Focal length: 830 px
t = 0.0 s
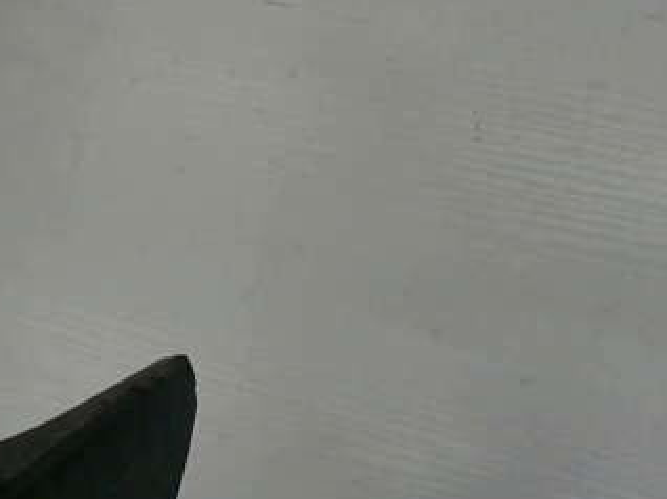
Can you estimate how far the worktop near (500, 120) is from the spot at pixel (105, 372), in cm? 18.9
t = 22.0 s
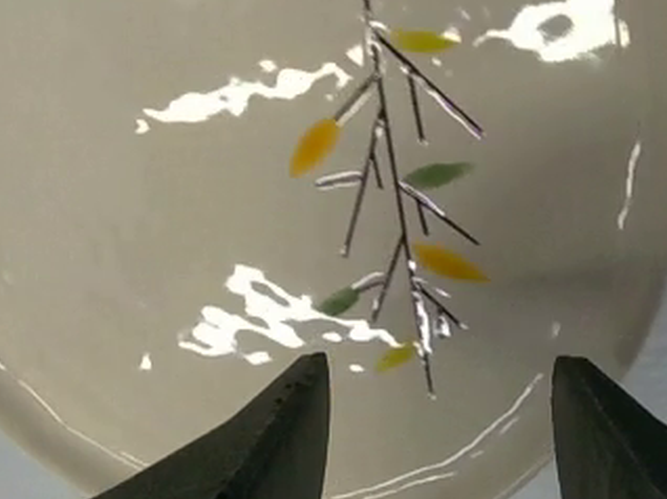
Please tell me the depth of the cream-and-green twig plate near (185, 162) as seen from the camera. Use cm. 20.0
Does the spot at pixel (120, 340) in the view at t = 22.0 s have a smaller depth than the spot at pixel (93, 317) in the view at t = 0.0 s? Yes.
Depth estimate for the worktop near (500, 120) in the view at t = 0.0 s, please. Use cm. 31.4
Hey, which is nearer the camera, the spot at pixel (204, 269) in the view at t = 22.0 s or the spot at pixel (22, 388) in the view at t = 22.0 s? spot at pixel (204, 269) in the view at t = 22.0 s
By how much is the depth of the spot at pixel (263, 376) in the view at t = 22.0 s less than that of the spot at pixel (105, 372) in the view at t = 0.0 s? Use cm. 14.6
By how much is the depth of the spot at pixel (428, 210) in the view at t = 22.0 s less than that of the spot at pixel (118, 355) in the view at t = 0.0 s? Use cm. 17.4
